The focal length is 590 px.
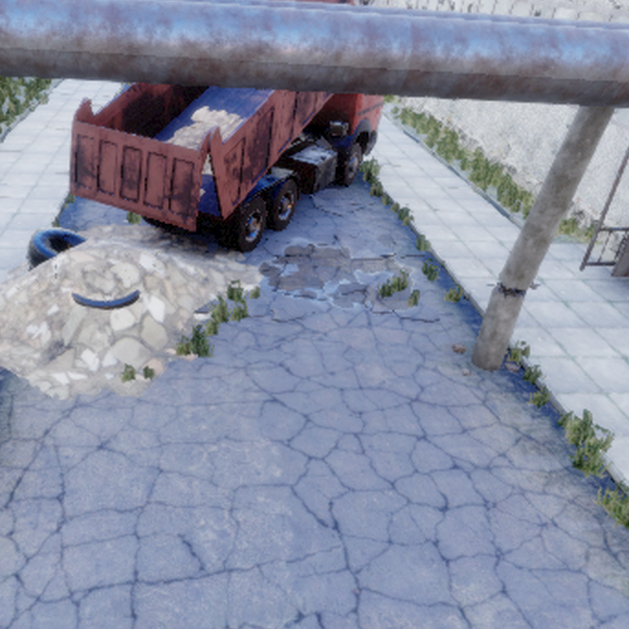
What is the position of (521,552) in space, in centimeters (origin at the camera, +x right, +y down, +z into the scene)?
(236, 277, 715)

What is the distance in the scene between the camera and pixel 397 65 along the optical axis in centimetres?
451

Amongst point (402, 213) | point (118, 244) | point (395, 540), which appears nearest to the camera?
point (395, 540)

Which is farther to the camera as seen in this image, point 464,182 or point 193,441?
point 464,182

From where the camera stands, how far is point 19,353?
8926mm

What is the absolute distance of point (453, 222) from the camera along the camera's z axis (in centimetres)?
1626

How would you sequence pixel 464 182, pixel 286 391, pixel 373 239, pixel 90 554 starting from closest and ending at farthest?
1. pixel 90 554
2. pixel 286 391
3. pixel 373 239
4. pixel 464 182

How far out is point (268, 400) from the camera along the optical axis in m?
8.86

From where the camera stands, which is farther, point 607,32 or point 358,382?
point 358,382

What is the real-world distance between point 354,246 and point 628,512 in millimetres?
8093

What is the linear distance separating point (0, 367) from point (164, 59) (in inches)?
254

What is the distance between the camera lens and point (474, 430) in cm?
894

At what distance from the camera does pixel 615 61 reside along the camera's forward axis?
191 inches

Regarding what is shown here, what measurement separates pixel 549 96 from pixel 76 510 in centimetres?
642

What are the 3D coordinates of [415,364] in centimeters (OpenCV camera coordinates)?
(166, 84, 1023)

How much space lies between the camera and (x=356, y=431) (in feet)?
28.0

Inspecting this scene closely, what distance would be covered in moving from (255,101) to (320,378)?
25.2 feet

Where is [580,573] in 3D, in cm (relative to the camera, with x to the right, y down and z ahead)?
(296, 292, 703)

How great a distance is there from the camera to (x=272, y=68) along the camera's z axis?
14.3 feet

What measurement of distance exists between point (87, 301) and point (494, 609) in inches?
281

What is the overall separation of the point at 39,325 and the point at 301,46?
7.02 metres

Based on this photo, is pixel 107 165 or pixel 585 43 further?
pixel 107 165

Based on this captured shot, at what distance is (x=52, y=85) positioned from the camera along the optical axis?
2650 centimetres
